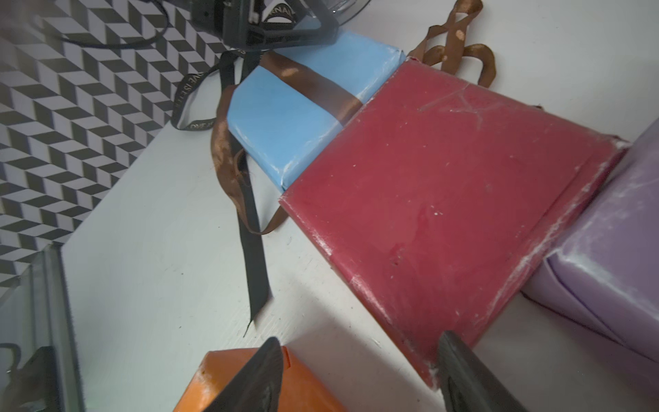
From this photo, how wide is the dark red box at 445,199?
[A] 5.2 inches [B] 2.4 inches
[A]

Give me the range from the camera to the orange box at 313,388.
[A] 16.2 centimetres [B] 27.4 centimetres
[A]

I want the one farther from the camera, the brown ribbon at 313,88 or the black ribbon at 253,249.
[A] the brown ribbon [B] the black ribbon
[B]

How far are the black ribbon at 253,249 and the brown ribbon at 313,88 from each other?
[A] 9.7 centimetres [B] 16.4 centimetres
[B]

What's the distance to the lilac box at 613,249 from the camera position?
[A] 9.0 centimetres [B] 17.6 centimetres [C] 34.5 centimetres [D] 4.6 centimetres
[A]

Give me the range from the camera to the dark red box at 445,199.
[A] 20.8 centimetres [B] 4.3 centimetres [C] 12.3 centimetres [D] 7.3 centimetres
[C]

